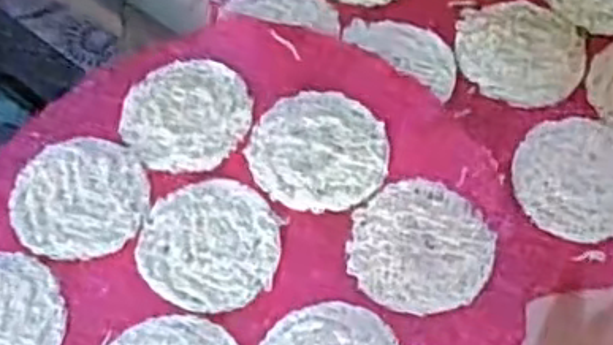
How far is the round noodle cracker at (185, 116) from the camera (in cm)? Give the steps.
Opposite edges: (120, 116), (253, 116)
Actual size ≈ 8.2 cm
Apparent size = 253 - 120 = 133 px
Focal length ≈ 890 px
Distance from the camera = focal length × actual size / apparent size = 890 × 8.2 / 133 = 54.9 cm
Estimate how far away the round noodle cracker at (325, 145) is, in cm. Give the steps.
Opposite edges: (244, 152), (390, 152)
Actual size ≈ 8.7 cm
Apparent size = 390 - 244 = 146 px
Distance from the camera = focal length × actual size / apparent size = 890 × 8.7 / 146 = 53.0 cm
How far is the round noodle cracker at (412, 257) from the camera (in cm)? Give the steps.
Opposite edges: (345, 246), (497, 246)
Actual size ≈ 8.5 cm
Apparent size = 497 - 345 = 152 px
Distance from the camera = focal length × actual size / apparent size = 890 × 8.5 / 152 = 49.8 cm
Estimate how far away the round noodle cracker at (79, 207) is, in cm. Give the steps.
Opposite edges: (8, 199), (149, 199)
Actual size ≈ 8.3 cm
Apparent size = 149 - 8 = 141 px
Distance from the camera = focal length × actual size / apparent size = 890 × 8.3 / 141 = 52.4 cm
